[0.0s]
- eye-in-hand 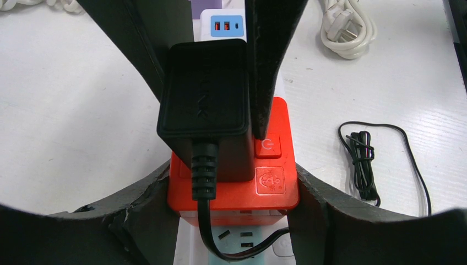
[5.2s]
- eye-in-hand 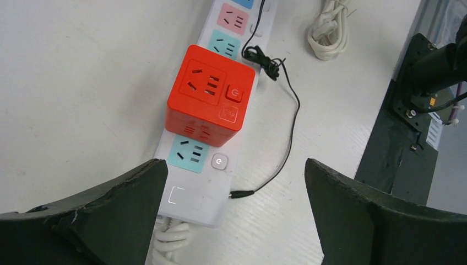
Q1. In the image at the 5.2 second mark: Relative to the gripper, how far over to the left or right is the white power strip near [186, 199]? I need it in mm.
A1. 43 mm to the left.

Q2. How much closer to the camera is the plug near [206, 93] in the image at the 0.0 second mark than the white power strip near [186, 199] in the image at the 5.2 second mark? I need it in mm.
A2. 139 mm.

